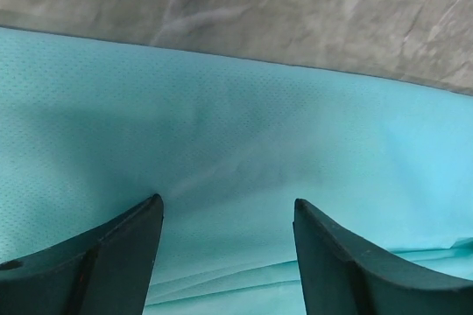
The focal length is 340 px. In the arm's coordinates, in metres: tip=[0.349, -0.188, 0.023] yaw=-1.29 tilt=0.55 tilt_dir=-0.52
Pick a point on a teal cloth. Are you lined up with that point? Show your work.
Teal cloth: pixel (79, 127)
Going straight down, the gripper lands at: (216, 193)
Offset right in the picture ≈ -0.051 m
Offset up in the picture ≈ 0.040 m
Picture right, in the arm's axes = (cos(yaw), sin(yaw)) = (cos(-1.29), sin(-1.29)) = (0.277, -0.961)
Picture up, in the arm's axes = (-sin(yaw), cos(yaw)) = (0.961, 0.277)
Move = offset right × picture right + offset up × picture up = -0.051 × (0.277, -0.961) + 0.040 × (0.961, 0.277) = (0.024, 0.060) m
New position = tip + move = (0.349, -0.188) + (0.024, 0.060) = (0.373, -0.128) m
Distance to move = √(0.024² + 0.060²) = 0.065 m
Lined up (within 0.02 m)? 0.065 ≥ 0.02, so no
